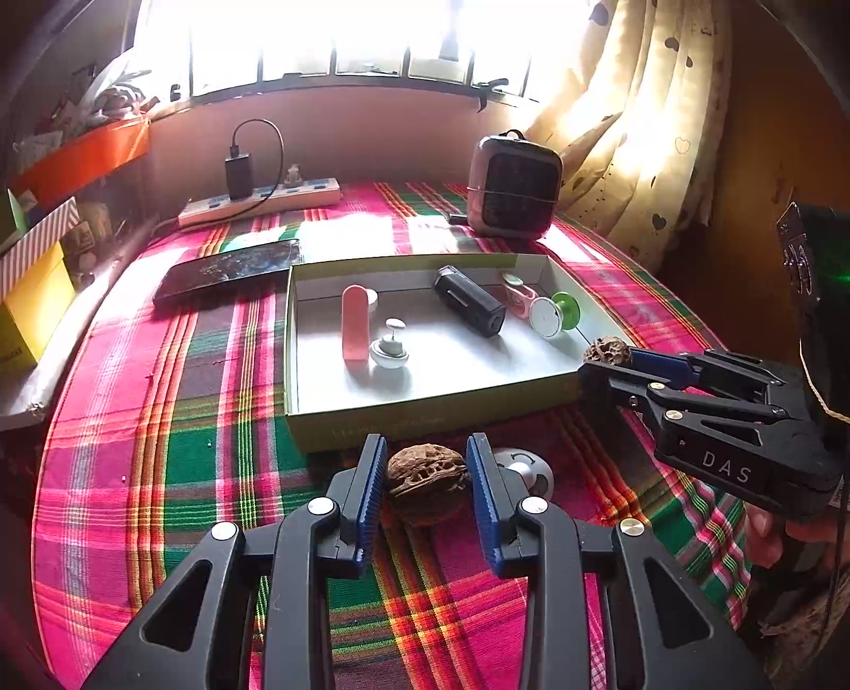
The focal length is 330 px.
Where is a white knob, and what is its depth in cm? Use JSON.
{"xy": [389, 350], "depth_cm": 20.6}
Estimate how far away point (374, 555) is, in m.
0.135
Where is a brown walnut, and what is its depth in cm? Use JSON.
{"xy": [426, 480], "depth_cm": 9.9}
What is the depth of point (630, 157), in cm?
60.0
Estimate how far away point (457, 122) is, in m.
0.542
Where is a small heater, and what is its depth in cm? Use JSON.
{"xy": [512, 186], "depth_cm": 34.7}
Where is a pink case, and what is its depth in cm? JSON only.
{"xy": [354, 329], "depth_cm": 20.7}
